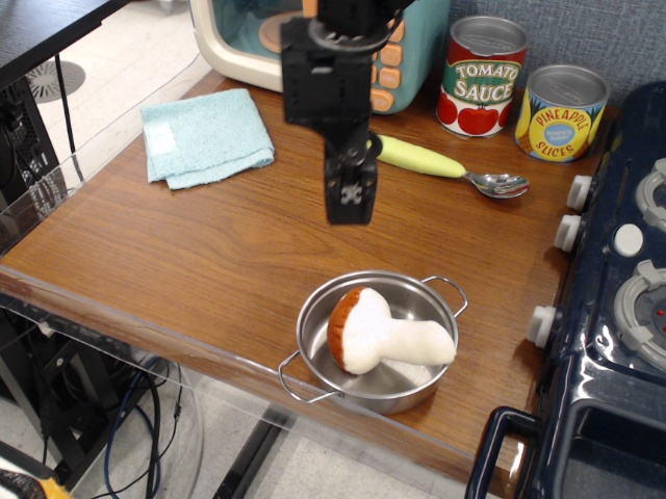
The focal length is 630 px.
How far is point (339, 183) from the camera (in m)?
0.339
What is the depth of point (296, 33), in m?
0.317
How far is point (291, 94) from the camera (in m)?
0.329
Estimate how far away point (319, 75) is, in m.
0.322
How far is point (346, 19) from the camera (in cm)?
30.4
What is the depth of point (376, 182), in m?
0.341
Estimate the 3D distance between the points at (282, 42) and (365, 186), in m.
0.086
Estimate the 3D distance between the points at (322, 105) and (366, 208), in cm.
6.2
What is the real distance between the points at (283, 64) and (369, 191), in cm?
8.0
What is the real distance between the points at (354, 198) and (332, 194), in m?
0.015
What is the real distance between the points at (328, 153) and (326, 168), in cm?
7.6
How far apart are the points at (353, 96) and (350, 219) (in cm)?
7.4
